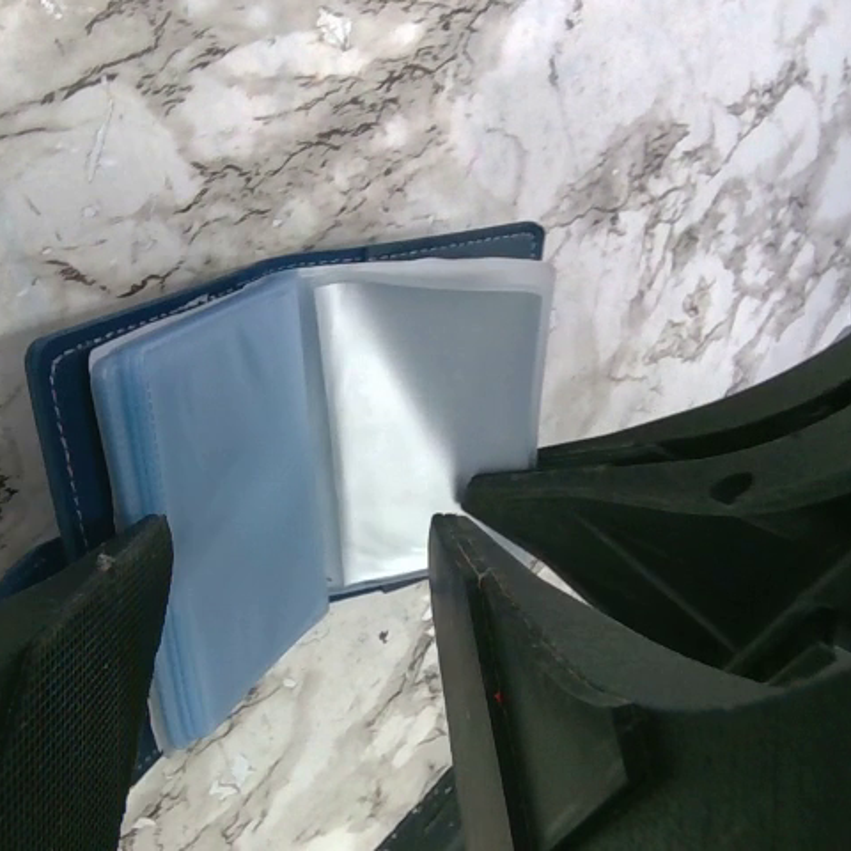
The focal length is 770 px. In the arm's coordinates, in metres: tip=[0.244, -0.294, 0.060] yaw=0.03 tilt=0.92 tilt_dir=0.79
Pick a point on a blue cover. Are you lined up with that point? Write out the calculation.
Blue cover: pixel (211, 433)
Going straight down, the gripper lands at: (221, 496)
Gap right in the image ≈ -0.002 m
Gap up in the image ≈ 0.015 m
Image right, in the arm's axes = (cos(yaw), sin(yaw)) = (cos(0.03), sin(0.03)) = (1.000, 0.030)
Image up, in the arm's axes = (-sin(yaw), cos(yaw)) = (-0.030, 1.000)
Move = gap right × image right + gap up × image up = -0.002 × (1.000, 0.030) + 0.015 × (-0.030, 1.000) = (-0.002, 0.015) m
Goal = tip + move = (0.244, -0.294) + (-0.002, 0.015) = (0.242, -0.279) m
Distance to move = √((-0.002)² + 0.015²) = 0.015 m
Lined up (within 0.02 m)? 0.015 < 0.02, so yes
